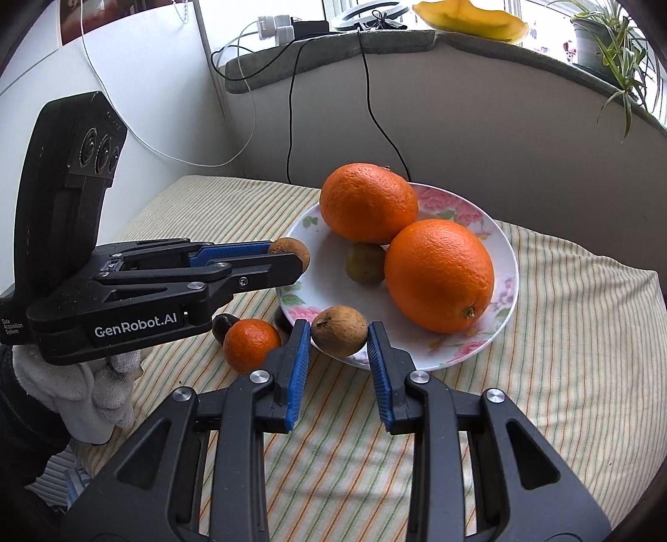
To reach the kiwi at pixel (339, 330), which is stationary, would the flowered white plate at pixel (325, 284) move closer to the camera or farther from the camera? closer
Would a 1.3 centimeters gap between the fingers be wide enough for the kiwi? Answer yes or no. no
